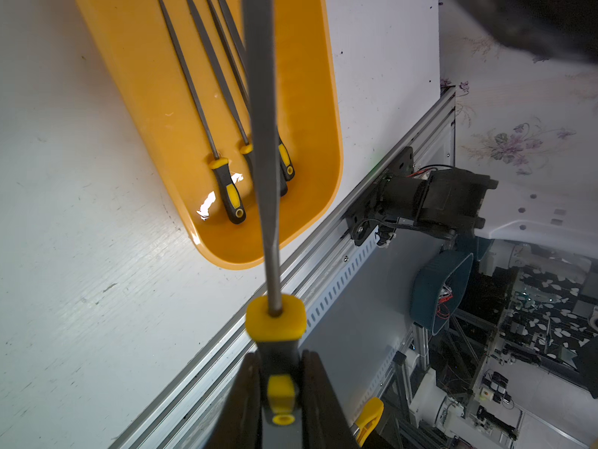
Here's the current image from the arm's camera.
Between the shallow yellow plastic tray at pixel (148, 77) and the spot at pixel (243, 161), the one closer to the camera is the shallow yellow plastic tray at pixel (148, 77).
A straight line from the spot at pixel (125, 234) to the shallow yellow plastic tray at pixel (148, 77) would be 11.3 cm long.
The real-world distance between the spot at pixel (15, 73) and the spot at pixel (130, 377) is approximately 22.8 cm.
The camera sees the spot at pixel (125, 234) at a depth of 19.2 cm.
